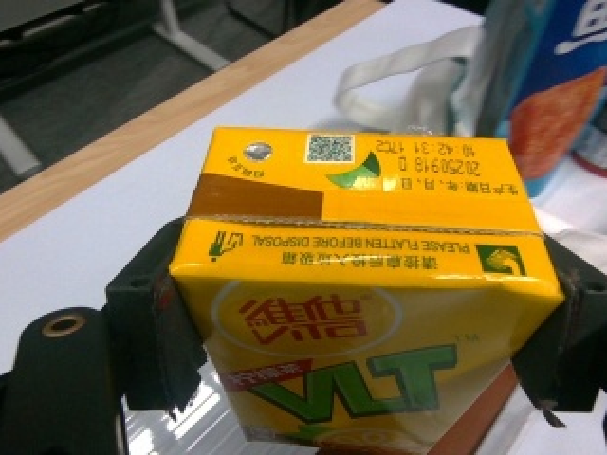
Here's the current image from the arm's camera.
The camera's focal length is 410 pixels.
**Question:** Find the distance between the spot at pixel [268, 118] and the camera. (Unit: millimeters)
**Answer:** 399 millimeters

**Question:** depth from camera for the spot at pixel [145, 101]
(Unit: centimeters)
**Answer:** 146.7 centimeters

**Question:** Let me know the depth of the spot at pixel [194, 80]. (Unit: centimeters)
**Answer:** 152.9 centimeters

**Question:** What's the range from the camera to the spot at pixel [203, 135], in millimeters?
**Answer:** 387 millimeters

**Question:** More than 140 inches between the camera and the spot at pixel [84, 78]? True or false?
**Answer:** false

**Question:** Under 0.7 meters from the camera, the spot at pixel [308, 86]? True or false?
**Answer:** true

